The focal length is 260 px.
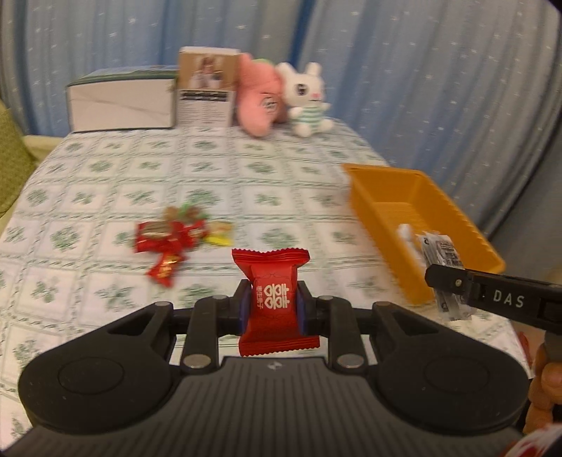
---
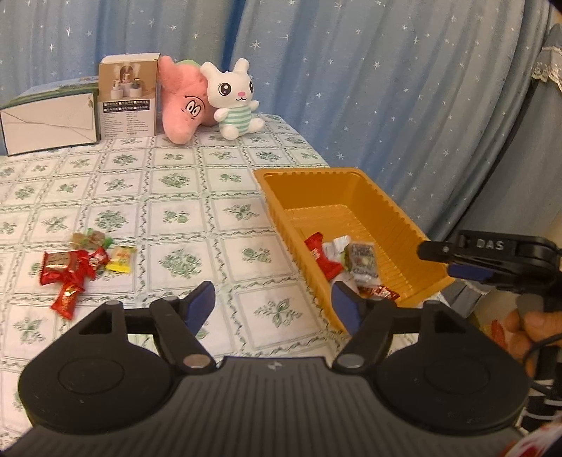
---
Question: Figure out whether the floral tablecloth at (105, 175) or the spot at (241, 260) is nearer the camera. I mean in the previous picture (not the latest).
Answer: the spot at (241, 260)

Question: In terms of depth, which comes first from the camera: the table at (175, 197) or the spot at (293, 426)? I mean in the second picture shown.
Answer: The spot at (293, 426) is in front.

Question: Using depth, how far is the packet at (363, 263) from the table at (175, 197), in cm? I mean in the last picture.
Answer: ~30.0 centimeters

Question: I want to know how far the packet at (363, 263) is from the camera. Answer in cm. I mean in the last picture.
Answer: Looks like 34.0 centimeters.

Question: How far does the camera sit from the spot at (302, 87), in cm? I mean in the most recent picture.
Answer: That's 80.1 centimeters.

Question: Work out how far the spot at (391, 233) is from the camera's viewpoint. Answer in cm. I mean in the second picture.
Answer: Looks like 39.9 centimeters.

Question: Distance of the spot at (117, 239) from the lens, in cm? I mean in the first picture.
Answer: Roughly 30.1 centimeters from the viewpoint.

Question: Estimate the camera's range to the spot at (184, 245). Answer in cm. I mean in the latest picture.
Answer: Maybe 33.5 centimeters.

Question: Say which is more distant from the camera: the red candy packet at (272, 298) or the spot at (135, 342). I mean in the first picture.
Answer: The red candy packet at (272, 298) is farther.

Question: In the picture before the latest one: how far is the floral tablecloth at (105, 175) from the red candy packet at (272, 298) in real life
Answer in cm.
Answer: Close to 40.3 centimeters.

